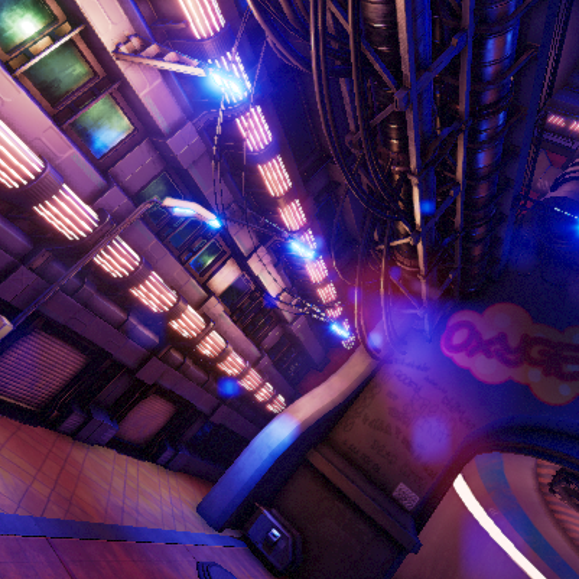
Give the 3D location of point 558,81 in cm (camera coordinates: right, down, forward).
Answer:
(2306, -1784, 3695)

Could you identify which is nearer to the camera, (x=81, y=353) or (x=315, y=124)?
(x=81, y=353)

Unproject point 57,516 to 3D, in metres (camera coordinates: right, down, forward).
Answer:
(-4.40, 4.36, 9.54)

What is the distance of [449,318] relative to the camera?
20.8 meters

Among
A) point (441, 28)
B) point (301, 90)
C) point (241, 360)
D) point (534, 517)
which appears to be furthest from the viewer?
point (534, 517)

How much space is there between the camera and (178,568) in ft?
37.2

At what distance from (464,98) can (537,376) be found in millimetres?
12590

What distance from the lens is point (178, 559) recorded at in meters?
11.8

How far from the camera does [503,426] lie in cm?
1928

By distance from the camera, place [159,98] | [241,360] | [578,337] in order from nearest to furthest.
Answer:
[159,98] → [241,360] → [578,337]

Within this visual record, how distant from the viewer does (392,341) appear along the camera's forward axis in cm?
1824

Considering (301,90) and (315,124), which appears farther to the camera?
(315,124)

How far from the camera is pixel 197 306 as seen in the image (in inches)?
576

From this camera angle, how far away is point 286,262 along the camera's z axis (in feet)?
57.7

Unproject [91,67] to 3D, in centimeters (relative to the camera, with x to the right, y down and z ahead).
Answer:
(-389, -446, 974)

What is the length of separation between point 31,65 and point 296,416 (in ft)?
42.7

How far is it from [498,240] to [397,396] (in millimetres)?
7892

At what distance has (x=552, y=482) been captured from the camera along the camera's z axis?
25.3m

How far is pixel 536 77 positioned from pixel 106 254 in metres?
11.9

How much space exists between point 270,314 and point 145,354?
19.3ft

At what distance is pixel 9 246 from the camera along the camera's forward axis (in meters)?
10.1

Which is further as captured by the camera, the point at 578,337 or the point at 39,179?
the point at 578,337

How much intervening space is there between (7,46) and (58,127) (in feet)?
4.79
